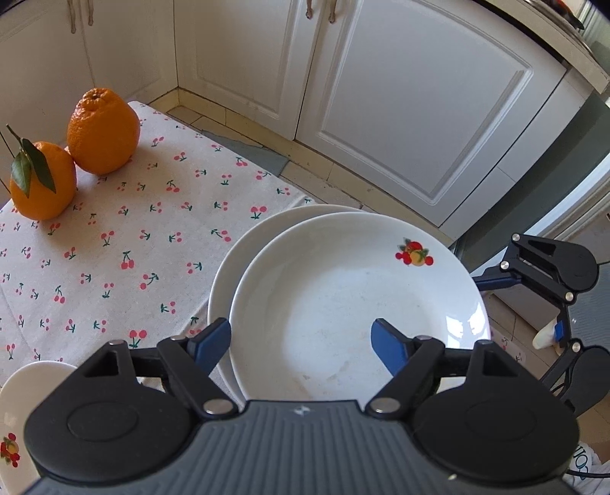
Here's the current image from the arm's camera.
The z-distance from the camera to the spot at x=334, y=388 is 5.5 inches.
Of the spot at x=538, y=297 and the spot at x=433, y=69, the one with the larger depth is the spot at x=538, y=297.
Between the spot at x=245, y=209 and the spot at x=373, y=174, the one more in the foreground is the spot at x=245, y=209.
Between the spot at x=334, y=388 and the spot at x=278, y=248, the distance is 3.4 inches.
